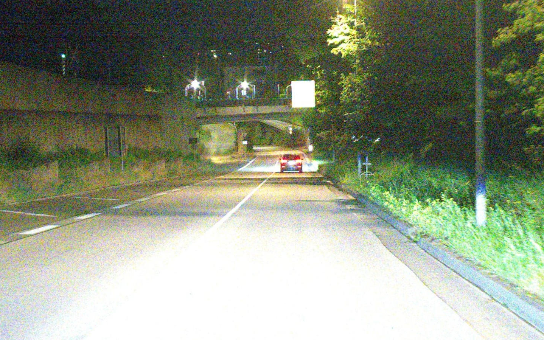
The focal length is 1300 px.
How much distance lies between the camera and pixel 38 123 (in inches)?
2288

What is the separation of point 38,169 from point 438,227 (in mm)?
29776

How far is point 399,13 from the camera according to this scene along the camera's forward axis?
38.6m

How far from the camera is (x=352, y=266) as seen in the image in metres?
17.8

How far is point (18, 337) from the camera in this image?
11.0 meters

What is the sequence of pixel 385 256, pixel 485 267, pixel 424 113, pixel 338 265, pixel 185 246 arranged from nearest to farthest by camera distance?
1. pixel 485 267
2. pixel 338 265
3. pixel 385 256
4. pixel 185 246
5. pixel 424 113

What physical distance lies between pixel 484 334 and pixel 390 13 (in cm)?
2988

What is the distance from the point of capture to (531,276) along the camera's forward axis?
13205 mm

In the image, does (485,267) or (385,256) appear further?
(385,256)

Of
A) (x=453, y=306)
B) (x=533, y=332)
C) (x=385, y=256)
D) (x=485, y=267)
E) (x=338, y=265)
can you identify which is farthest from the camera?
(x=385, y=256)

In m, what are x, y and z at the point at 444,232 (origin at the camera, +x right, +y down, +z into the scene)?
(2.80, 1.01, 20.94)

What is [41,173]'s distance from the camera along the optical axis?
143 ft

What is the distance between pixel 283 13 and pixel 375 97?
21594 millimetres

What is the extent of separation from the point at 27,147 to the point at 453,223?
1252 inches

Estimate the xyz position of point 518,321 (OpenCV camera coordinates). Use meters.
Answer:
(2.28, 1.39, 11.94)

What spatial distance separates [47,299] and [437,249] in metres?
8.15

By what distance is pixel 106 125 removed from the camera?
3128 inches

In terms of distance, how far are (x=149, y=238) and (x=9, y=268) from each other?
6095 millimetres

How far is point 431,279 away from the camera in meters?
16.2

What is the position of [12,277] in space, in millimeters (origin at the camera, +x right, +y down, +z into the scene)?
(-3209, 1317, 16128)

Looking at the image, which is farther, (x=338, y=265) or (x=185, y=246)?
(x=185, y=246)

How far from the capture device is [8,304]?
13310mm

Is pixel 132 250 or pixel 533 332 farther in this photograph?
pixel 132 250
